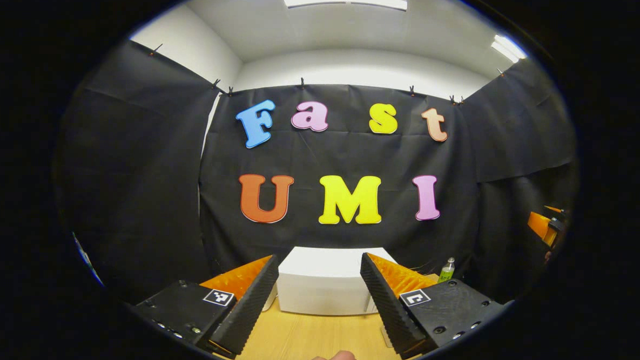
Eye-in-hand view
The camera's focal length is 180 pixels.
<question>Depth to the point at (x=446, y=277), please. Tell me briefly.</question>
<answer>Close to 441 mm.</answer>
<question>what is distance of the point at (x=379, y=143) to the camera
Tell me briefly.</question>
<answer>Roughly 889 mm from the viewpoint.</answer>
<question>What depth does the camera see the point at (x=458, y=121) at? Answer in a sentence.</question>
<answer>The camera is 848 mm from the point at (x=458, y=121).</answer>
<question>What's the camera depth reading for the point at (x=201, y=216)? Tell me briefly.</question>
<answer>832 mm.</answer>
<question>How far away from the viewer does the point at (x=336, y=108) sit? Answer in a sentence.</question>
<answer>I'd say 946 mm.</answer>
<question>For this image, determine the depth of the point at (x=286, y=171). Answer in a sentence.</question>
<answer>I'd estimate 897 mm.</answer>
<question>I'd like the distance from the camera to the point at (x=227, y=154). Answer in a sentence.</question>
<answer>The depth is 900 mm.</answer>
